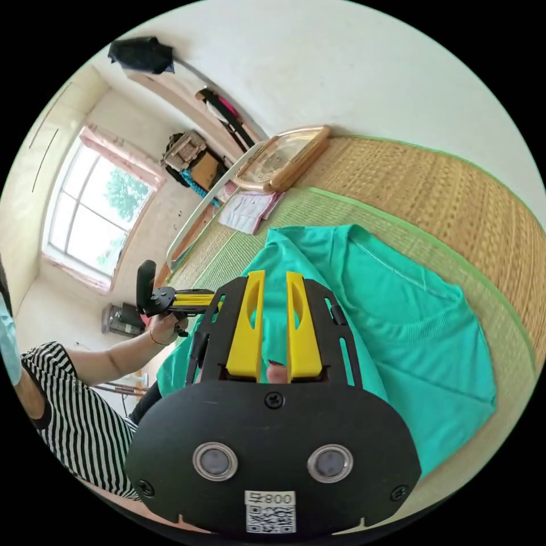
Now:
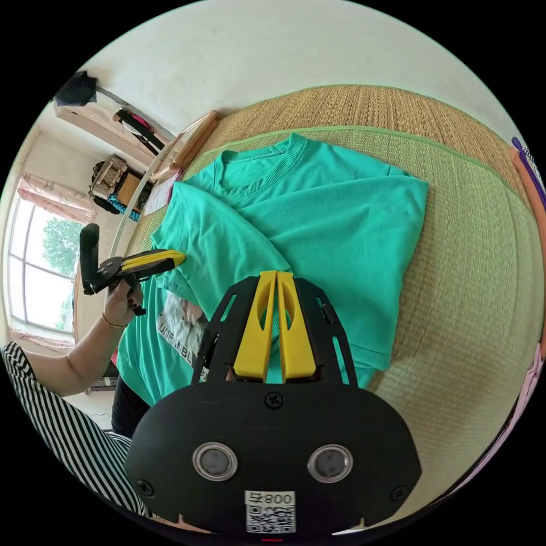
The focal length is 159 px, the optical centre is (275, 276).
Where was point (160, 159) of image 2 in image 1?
[248, 160]
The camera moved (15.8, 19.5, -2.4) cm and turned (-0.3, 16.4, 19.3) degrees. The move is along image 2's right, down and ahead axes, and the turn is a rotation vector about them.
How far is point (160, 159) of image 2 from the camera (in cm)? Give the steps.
Match in image 1: (248, 160)
Lens distortion: too large to triangulate
Depth by eye ~ 65.6 cm
